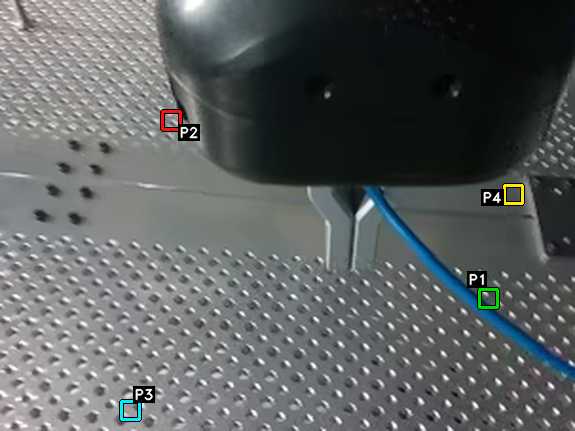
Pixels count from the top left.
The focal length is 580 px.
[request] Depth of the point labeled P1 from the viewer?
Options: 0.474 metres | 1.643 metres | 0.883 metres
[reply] 0.474 metres
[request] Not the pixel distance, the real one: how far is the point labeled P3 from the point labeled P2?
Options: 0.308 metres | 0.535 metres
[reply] 0.308 metres
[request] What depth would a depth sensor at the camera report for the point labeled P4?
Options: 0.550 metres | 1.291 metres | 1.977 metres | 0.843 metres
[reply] 0.550 metres
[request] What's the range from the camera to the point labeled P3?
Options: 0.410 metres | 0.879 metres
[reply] 0.410 metres
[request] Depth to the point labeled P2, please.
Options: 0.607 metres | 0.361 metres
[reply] 0.607 metres
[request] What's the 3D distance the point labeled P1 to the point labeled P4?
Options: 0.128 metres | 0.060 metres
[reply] 0.128 metres
